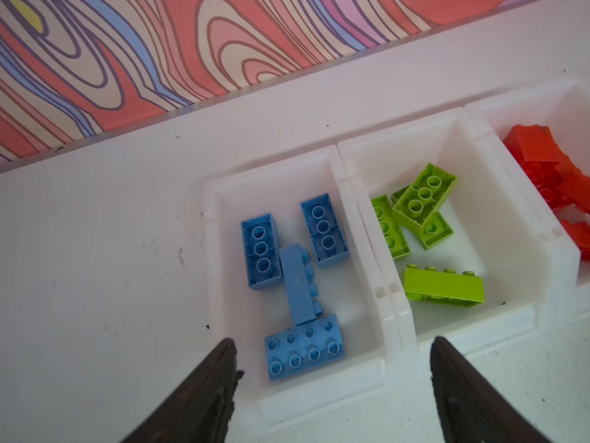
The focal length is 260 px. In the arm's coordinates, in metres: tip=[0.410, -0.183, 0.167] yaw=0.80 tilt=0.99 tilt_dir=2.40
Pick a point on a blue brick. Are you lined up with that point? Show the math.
Blue brick: pixel (309, 345)
Where the gripper would land if it went straight down: (340, 362)
Error right in the picture ~ -0.026 m
Error up in the picture ~ 0.012 m
Picture right, in the arm's axes = (cos(yaw), sin(yaw)) = (cos(0.80), sin(0.80)) = (0.697, 0.717)
Picture up, in the arm's axes = (-sin(yaw), cos(yaw)) = (-0.717, 0.697)
Move = error right * picture right + error up * picture up = -0.026 * (0.697, 0.717) + 0.012 * (-0.717, 0.697) = (-0.027, -0.010) m
Target = tip + move = (0.410, -0.183) + (-0.027, -0.010) = (0.383, -0.193) m
Distance to move = sqrt((-0.027)**2 + (-0.010)**2) = 0.029 m
Lined up (within 0.02 m)? 0.029 >= 0.02, so no
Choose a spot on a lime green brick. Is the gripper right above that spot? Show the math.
Lime green brick: pixel (425, 194)
Where the gripper would land if it went straight down: (340, 362)
Error right in the picture ~ 0.087 m
Error up in the picture ~ 0.132 m
Picture right, in the arm's axes = (cos(yaw), sin(yaw)) = (cos(0.80), sin(0.80)) = (0.697, 0.717)
Picture up, in the arm's axes = (-sin(yaw), cos(yaw)) = (-0.717, 0.697)
Move = error right * picture right + error up * picture up = 0.087 * (0.697, 0.717) + 0.132 * (-0.717, 0.697) = (-0.034, 0.154) m
Target = tip + move = (0.410, -0.183) + (-0.034, 0.154) = (0.376, -0.029) m
Distance to move = sqrt((-0.034)**2 + 0.154**2) = 0.158 m
Lined up (within 0.02 m)? 0.158 >= 0.02, so no
